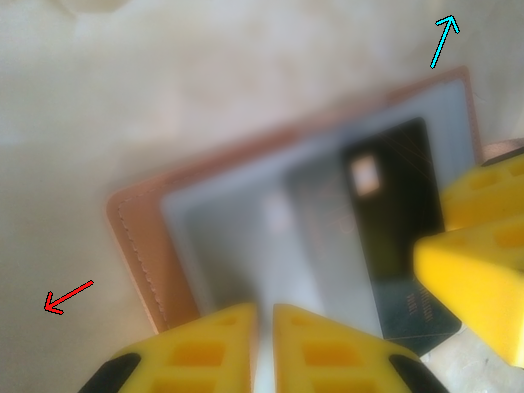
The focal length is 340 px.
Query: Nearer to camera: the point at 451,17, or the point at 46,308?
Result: the point at 46,308
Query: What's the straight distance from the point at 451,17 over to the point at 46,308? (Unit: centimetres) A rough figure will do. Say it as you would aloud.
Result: eighteen centimetres
